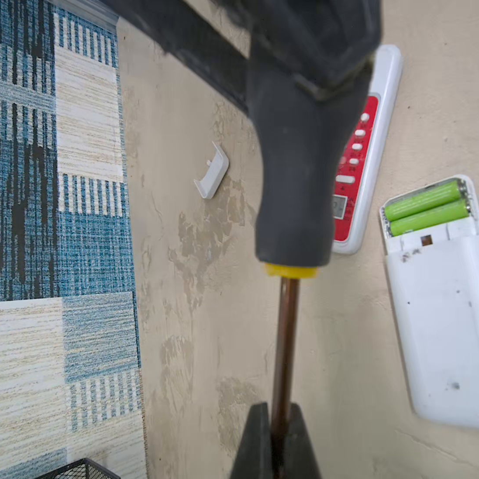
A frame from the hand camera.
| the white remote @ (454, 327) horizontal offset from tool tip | right: 10 centimeters |
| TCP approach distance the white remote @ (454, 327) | 6 centimeters |
